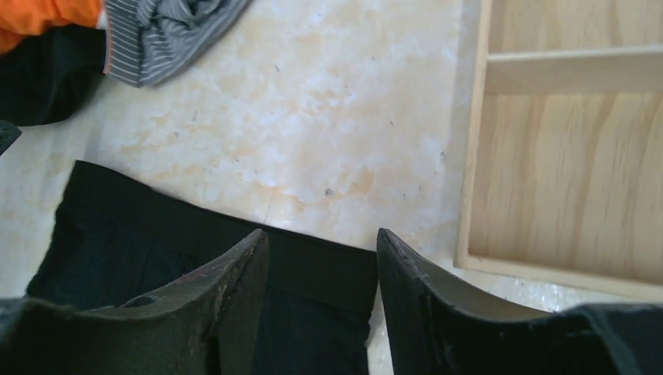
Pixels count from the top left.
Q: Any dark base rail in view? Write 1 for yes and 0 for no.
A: 0
Q: How far does the flat waistband @ (320, 273) lie from the point of view of this shot (centimeters)? Leave out the unit.
A: 24.3
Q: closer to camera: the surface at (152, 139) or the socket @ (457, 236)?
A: not visible
